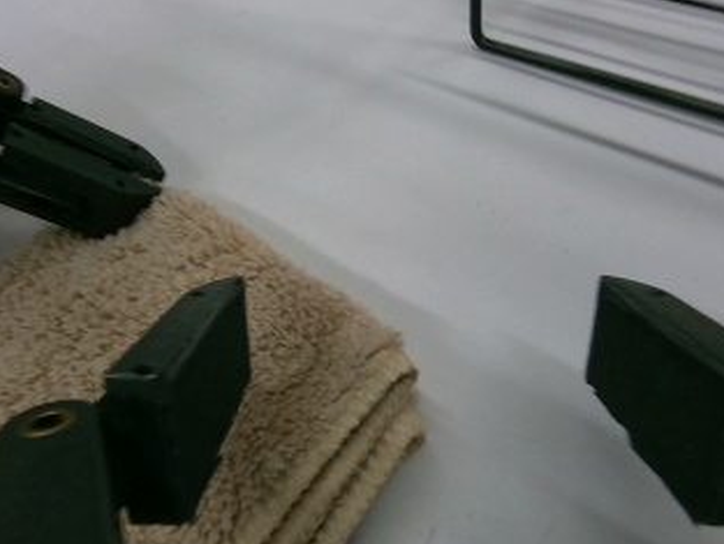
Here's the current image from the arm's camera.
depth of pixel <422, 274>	14 cm.
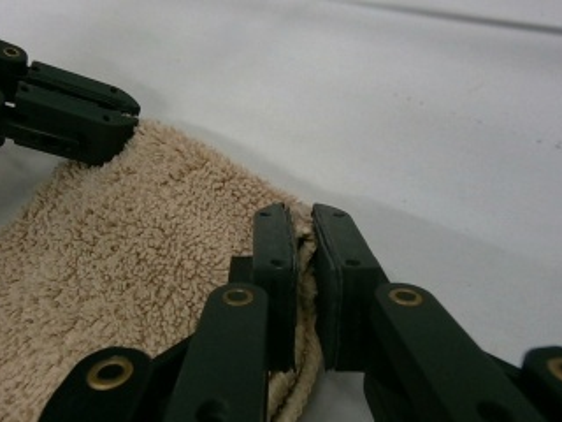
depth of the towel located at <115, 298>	10 cm.
